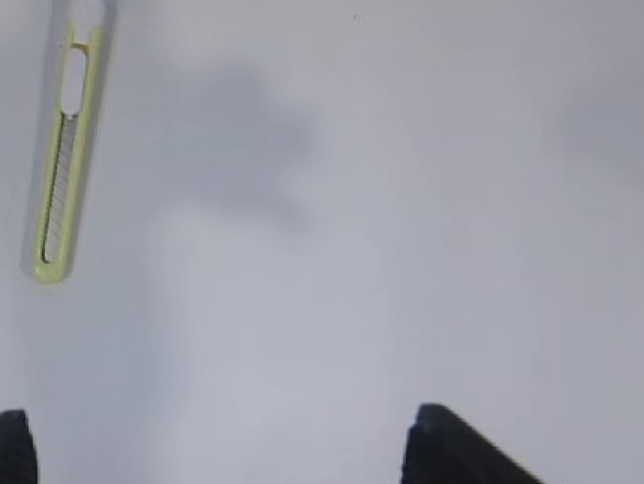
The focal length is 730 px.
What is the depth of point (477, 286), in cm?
33.3
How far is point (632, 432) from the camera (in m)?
0.335
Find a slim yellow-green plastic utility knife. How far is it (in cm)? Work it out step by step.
Pixel: (78, 66)
Endpoints: (51, 137), (88, 142)
Span in the image = √((88 - 51)² + (142 - 137)²) = 37 px
Actual span ≈ 1.6 cm
Depth = focal length × actual span / span in the image = 730 × 1.6 / 37 = 31.6 cm
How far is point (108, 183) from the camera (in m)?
0.332
